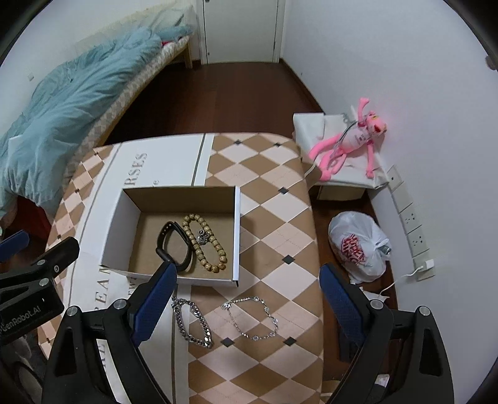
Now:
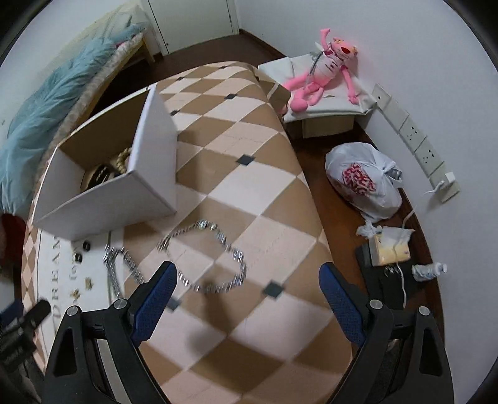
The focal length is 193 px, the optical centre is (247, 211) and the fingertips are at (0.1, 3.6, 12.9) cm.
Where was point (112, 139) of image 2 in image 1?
[183, 203]
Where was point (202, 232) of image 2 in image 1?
[254, 304]
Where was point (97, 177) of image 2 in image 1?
[163, 231]
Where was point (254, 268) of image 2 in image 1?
[282, 329]
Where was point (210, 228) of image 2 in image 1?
[260, 303]
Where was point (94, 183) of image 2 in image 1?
[161, 238]
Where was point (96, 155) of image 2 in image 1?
[160, 207]
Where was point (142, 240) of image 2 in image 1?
[207, 298]
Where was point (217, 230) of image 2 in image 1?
[264, 304]
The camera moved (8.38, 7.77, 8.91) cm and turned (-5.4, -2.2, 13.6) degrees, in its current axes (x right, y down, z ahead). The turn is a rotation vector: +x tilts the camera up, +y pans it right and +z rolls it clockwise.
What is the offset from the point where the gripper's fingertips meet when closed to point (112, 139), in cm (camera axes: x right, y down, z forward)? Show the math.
In image 1: (183, 203)
Lens distortion: too large to triangulate
Estimated depth ≈ 19.1 cm
Right of the camera ≈ -17.4 cm
Down from the camera ≈ -9.3 cm
Offset = (right, down, depth) - fingertips = (-17.4, -9.3, 19.1) - (0.1, 3.6, 12.9) = (-17.5, -12.9, 6.2) cm
Is that point where the fingertips would close? no
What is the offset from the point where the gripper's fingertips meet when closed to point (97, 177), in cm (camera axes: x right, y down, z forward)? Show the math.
In image 1: (163, 231)
Lens distortion: too large to triangulate
Estimated depth ≈ 18.6 cm
Right of the camera ≈ -19.0 cm
Down from the camera ≈ -4.3 cm
Offset = (right, down, depth) - fingertips = (-19.0, -4.3, 18.6) - (0.1, 3.6, 12.9) = (-19.1, -7.9, 5.7) cm
Is that point where the fingertips would close? no
